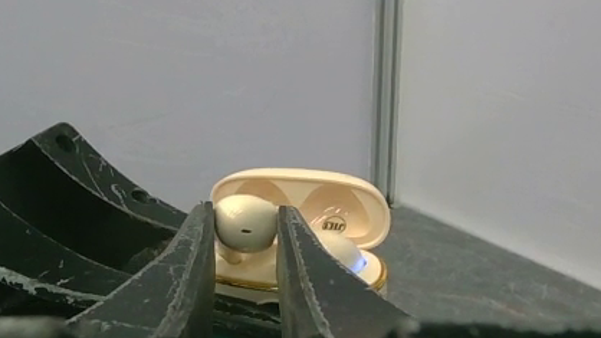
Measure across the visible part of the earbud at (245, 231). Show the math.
Actual size ≈ 1.5 cm
Endpoints: (245, 194), (245, 253)
Size in the image = 253 − 194 = 59 px
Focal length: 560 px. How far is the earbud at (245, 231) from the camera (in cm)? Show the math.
Distance = focal length × actual size ÷ size in the image = 560 × 1.5 ÷ 59 = 14.2 cm
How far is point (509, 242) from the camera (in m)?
0.769
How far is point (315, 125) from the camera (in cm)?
84.4
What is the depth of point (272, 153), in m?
0.808
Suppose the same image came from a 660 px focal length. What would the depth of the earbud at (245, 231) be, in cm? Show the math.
Distance = focal length × actual size ÷ size in the image = 660 × 1.5 ÷ 59 = 16.8 cm
